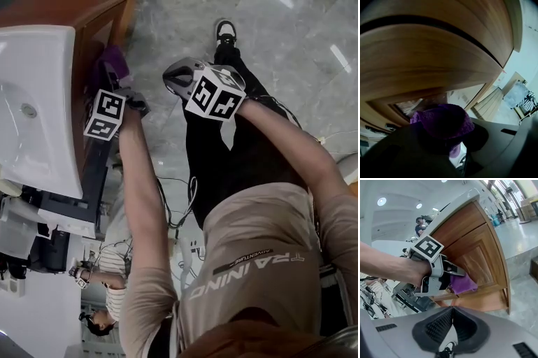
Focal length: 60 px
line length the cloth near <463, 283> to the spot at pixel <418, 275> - 151 mm.
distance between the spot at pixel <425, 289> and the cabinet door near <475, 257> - 195 mm.
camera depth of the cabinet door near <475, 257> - 224 mm.
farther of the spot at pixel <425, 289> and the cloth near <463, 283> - The cloth near <463, 283>.
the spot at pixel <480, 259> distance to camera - 220 mm.
